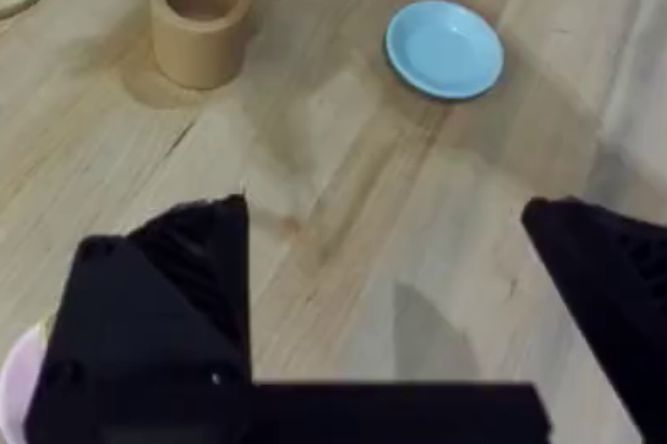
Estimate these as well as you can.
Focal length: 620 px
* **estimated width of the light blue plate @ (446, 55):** 7.8 cm.
